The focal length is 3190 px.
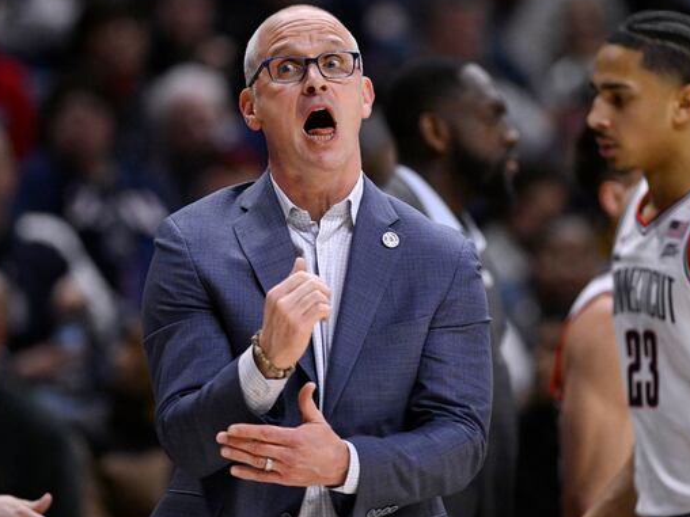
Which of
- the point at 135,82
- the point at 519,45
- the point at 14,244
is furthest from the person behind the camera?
the point at 519,45

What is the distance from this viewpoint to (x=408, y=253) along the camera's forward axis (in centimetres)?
761

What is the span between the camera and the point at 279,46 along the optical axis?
24.9 ft

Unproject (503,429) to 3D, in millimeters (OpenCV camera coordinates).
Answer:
(538, 582, 10859)

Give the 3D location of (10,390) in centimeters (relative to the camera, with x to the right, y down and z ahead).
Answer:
(-143, 56, 1365)

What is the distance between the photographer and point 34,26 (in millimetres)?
21394

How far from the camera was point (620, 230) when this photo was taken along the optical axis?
10.4 metres

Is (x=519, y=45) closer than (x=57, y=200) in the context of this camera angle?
No

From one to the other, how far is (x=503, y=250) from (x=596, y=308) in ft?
31.7

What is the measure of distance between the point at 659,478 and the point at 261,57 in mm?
2417

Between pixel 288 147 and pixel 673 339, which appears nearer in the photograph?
pixel 288 147

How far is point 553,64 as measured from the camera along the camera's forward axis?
80.8 ft

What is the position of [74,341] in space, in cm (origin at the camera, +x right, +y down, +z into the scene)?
(-136, 42, 1606)

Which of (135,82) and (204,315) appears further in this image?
(135,82)

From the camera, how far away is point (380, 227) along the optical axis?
767 cm

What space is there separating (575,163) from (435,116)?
634 millimetres

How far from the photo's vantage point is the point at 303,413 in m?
6.90

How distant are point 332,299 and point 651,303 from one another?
2102 millimetres

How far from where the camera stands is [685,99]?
945 centimetres

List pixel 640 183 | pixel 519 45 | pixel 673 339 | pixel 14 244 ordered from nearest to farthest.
1. pixel 673 339
2. pixel 640 183
3. pixel 14 244
4. pixel 519 45

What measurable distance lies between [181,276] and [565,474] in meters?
4.05

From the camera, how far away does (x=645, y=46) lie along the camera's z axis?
9.58 meters

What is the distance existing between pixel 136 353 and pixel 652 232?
5.93 metres
